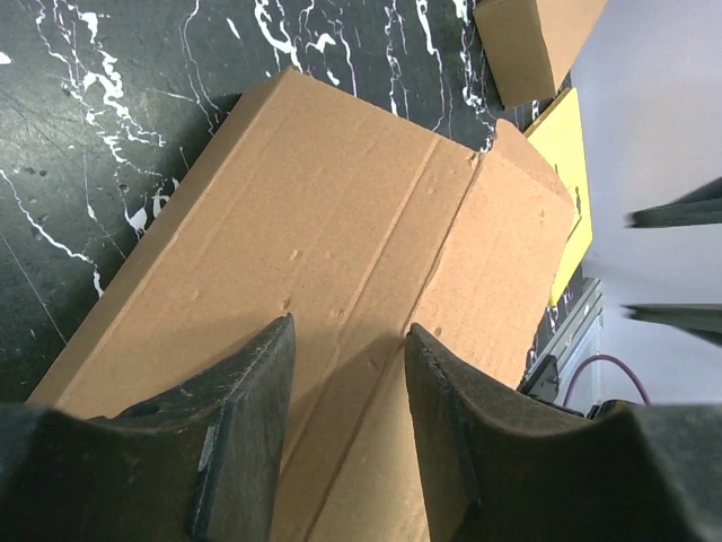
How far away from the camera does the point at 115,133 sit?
18.9 centimetres

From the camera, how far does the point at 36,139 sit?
17.0 centimetres

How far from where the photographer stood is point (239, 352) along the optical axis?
0.110 meters

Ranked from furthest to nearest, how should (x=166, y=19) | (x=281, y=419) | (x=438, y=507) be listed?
(x=166, y=19) → (x=281, y=419) → (x=438, y=507)

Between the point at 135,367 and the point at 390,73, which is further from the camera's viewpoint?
the point at 390,73

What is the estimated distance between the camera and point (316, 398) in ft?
0.484

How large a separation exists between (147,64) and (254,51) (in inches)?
2.33

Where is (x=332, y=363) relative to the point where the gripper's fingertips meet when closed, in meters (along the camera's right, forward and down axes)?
(-0.005, 0.002, 0.011)

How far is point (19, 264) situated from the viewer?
0.170 metres

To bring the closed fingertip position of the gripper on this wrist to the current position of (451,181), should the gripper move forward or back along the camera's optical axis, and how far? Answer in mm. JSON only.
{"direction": "forward", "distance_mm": 26}

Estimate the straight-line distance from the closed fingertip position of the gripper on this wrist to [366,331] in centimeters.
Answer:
0.9

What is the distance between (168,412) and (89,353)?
104 mm

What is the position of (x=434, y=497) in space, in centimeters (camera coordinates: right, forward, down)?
(1.7, 9.2, 4.7)

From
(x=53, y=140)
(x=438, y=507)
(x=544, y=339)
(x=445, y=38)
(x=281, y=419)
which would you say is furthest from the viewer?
(x=544, y=339)

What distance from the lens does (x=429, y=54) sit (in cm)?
33.6

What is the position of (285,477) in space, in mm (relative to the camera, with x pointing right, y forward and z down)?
(-21, 139, 64)

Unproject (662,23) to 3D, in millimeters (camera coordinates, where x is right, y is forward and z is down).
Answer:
(351, 495, -284)

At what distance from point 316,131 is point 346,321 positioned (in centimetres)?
8.0

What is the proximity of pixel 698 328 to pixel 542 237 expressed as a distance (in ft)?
0.361

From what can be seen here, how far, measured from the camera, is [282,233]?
0.164 metres

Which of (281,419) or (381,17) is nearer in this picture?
(281,419)

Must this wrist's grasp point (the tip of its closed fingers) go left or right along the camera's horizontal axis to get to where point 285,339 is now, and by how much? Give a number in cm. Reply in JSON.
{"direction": "left", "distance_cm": 1.8}

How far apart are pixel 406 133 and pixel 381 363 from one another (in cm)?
9.3

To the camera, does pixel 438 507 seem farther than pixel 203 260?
No

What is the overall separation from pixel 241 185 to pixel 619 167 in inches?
23.41

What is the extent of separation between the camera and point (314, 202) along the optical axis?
169 mm

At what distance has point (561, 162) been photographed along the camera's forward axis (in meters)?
0.508
